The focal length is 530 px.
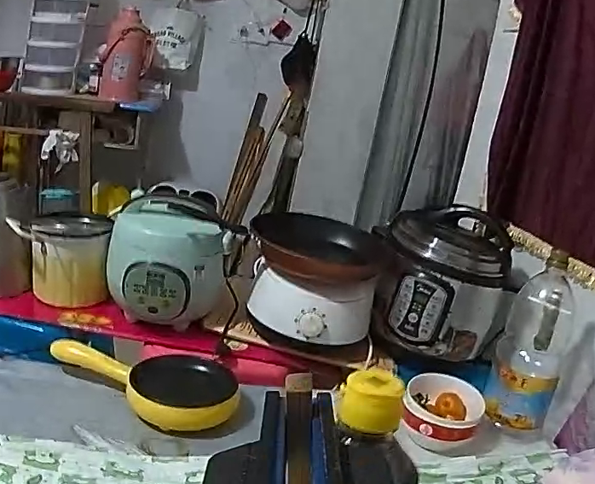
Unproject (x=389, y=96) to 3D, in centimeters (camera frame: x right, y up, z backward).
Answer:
(39.7, 63.5, -221.0)

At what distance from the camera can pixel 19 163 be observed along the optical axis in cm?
190.8

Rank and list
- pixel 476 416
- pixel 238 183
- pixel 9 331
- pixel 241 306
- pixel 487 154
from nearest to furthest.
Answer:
pixel 476 416 < pixel 9 331 < pixel 241 306 < pixel 487 154 < pixel 238 183

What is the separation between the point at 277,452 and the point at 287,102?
7.582ft

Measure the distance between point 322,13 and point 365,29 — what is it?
0.21 meters

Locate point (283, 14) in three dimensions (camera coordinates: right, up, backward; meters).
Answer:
(-0.063, 1.030, -2.217)

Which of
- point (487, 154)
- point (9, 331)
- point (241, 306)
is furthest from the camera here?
point (487, 154)

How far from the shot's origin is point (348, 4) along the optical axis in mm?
2072

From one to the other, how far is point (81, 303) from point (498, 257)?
0.78 m

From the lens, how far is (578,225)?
82.4cm

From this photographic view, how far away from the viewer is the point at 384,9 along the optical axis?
2.09m

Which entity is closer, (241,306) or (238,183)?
(241,306)

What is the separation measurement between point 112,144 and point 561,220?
170.6 centimetres

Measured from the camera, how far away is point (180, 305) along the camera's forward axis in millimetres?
869

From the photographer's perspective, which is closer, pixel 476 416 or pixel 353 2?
pixel 476 416

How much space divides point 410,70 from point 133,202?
1.63 meters

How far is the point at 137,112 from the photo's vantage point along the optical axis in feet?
6.47

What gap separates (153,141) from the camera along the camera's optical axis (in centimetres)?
234.0

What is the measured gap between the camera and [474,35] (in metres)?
2.16

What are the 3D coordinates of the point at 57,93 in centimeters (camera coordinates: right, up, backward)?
(-93.5, 59.3, -185.0)

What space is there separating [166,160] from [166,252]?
1628mm

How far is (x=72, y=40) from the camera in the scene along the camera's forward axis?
1.84 m

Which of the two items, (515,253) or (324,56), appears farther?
(324,56)
